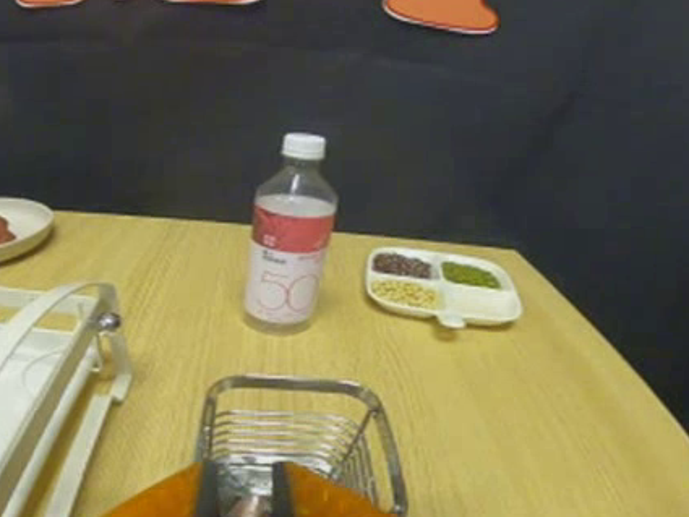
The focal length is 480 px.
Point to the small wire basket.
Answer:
(305, 433)

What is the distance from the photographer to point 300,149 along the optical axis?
364 mm

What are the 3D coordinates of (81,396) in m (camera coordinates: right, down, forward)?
(-0.164, 0.084, 0.262)

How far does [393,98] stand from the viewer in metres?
0.638

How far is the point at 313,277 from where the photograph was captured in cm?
39.4

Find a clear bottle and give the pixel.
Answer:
(291, 235)

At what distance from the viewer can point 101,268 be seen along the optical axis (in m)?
0.424

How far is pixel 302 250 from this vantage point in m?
0.381

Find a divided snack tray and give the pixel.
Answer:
(443, 286)

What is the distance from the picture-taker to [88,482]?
212 mm

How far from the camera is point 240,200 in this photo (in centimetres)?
63.5

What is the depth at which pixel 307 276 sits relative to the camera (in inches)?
15.34

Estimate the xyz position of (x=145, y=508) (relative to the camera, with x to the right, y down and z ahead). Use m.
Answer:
(-0.047, 0.061, 0.099)
